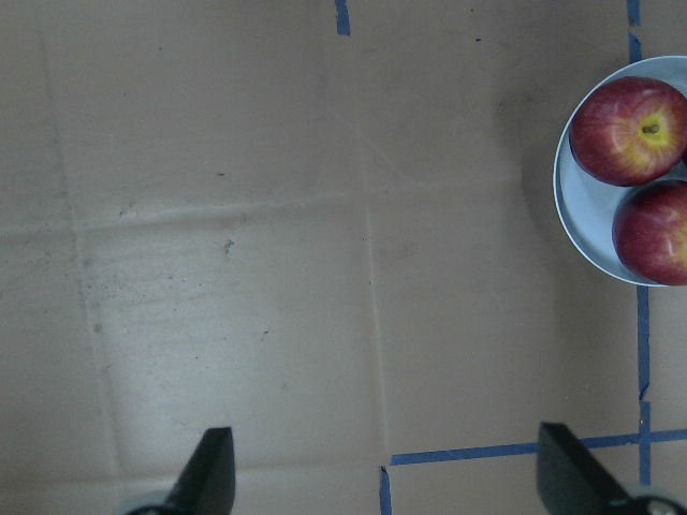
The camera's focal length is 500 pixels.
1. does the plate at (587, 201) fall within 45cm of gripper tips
yes
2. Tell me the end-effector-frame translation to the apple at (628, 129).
The gripper should go 7.1in right, 5.0in up and 7.8in forward.
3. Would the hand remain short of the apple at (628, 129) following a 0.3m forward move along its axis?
no
